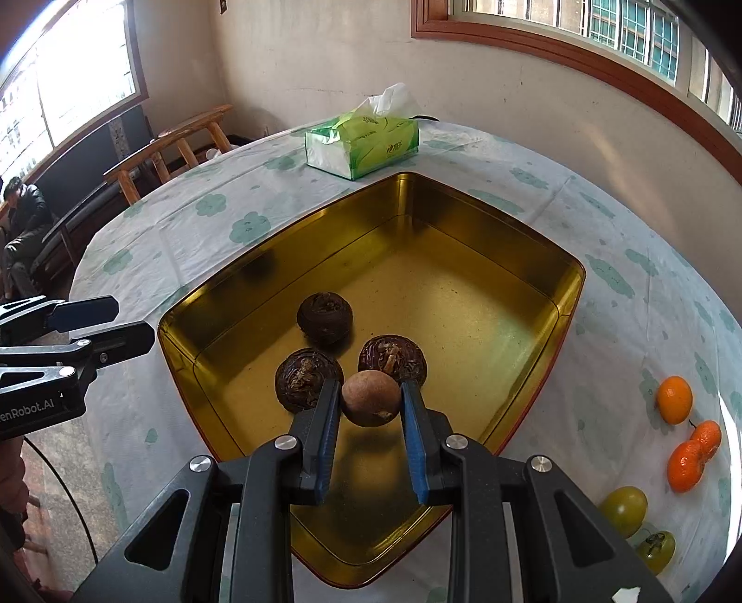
How wide is the light brown round fruit where the fingers would close on it?
Approx. 23 millimetres
please estimate depth for the gold-lined tin tray
Approx. 217 millimetres
At what distance from the camera does the light brown round fruit appear?
Approx. 102 millimetres
